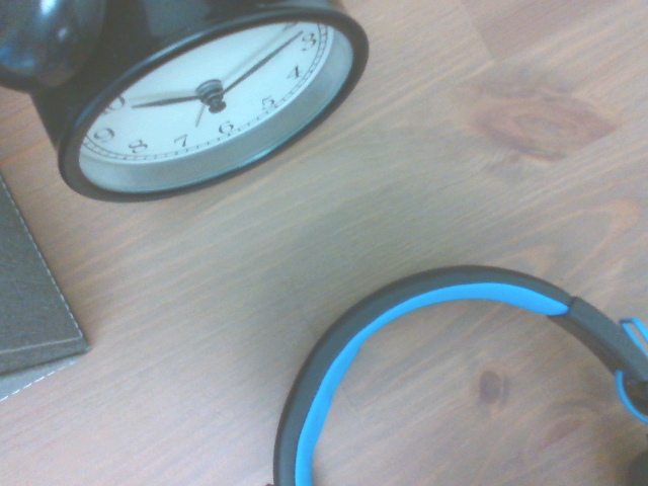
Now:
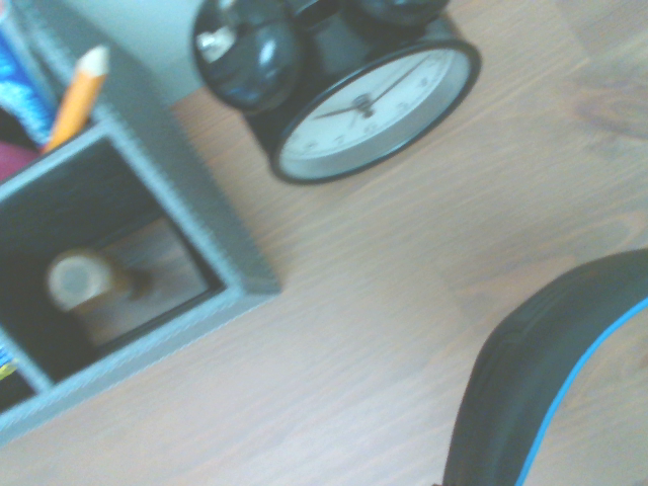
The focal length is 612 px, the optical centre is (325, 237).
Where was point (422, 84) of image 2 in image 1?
[294, 75]
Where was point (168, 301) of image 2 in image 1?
out of view
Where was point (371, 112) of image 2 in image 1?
[223, 106]
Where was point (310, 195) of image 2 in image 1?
[142, 214]
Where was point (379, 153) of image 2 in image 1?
[235, 162]
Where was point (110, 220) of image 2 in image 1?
out of view
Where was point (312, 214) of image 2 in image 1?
[144, 239]
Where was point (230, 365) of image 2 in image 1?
[19, 447]
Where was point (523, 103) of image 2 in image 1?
[416, 110]
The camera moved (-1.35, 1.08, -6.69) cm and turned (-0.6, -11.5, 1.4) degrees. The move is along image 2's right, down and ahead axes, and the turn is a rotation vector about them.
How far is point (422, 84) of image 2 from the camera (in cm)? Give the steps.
Match in image 1: (294, 75)
Lens distortion: small
Corrected for the turn = (294, 75) rotated by (0.6, 11.5, -1.4) degrees = (414, 66)
Parallax in y = 66 − 84 = -18 px
Pixels from centre = 66 − 237 = -171 px
Depth = (focal length × move down − pixels from centre × move ahead) / parallax = (612 × 1.08 − (-171) × (-6.69)) / (-18) = (660.96 − 1143.99) / (-18) = -483.03 / (-18) = 26.8 cm
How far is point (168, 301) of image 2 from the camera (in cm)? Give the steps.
Match in image 1: out of view, so can't triangulate
Depth by eye ≈ 30.3 cm
